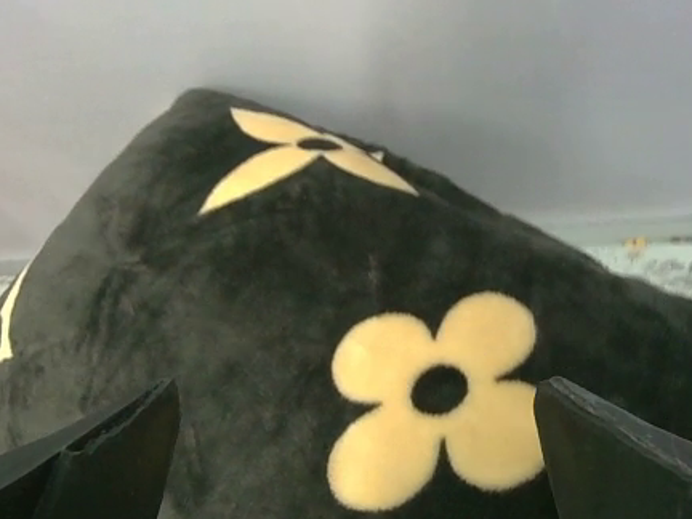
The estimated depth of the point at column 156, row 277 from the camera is 14.0 in.
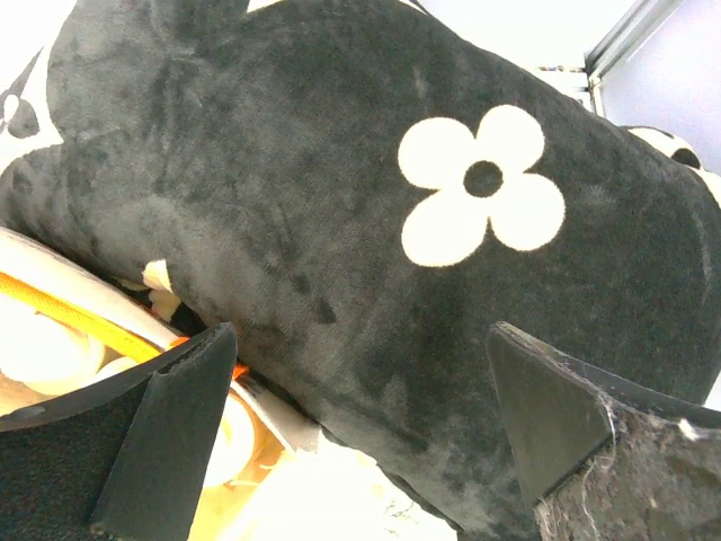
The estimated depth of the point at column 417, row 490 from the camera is 14.0 in.
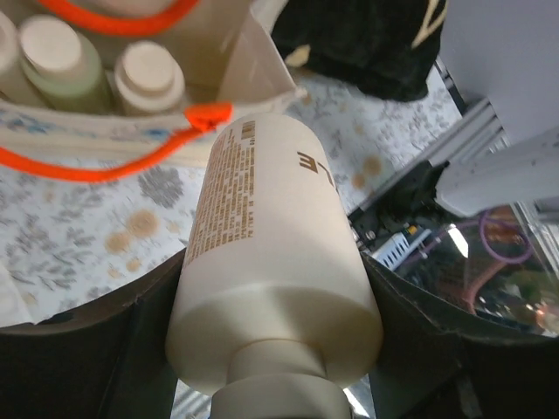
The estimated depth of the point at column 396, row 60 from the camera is 19.3 in.
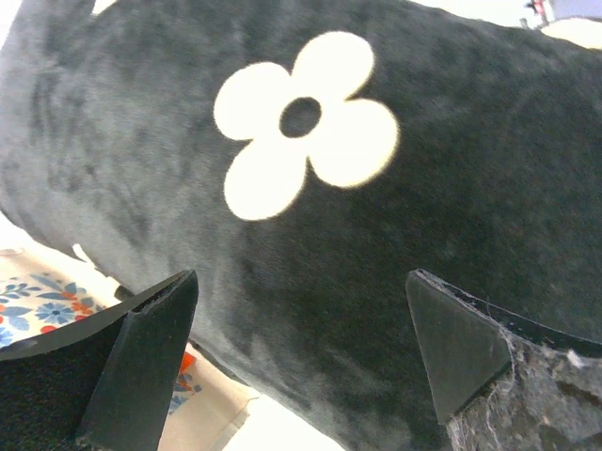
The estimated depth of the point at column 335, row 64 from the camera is 8.0 in.
